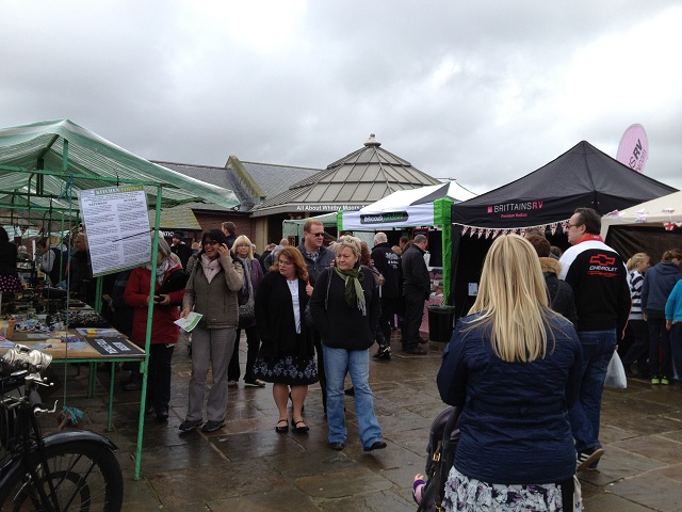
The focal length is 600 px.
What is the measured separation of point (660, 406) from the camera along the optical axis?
20.9 feet

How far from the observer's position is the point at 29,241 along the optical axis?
2558cm

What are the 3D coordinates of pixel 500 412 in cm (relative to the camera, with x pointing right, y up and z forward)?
(57, -56, 215)

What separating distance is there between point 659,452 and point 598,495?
1.25 meters

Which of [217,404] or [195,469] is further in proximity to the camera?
[217,404]

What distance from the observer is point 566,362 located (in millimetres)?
2178

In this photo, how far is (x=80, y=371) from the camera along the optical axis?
25.5 feet

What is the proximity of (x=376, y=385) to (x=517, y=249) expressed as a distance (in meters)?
5.07

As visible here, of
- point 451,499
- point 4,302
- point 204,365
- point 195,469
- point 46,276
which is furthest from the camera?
point 46,276

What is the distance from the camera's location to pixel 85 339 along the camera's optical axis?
4727 millimetres

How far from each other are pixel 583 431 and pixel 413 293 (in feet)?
17.1

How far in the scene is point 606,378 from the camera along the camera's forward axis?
190 inches

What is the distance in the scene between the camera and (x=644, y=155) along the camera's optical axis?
441 inches

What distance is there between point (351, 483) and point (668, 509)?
2.01m

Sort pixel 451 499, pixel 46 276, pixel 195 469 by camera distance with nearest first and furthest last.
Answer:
pixel 451 499 → pixel 195 469 → pixel 46 276

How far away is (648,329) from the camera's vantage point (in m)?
7.84

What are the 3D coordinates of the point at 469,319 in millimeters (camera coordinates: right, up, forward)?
(483, -238, 2266)

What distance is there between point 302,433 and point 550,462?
129 inches

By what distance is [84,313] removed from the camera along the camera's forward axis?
6.21m

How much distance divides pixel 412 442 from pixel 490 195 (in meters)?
5.84

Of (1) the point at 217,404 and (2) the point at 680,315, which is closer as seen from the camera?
(1) the point at 217,404

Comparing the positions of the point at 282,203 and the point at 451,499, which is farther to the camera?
the point at 282,203

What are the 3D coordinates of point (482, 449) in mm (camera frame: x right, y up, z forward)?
(504, -691, 2152)
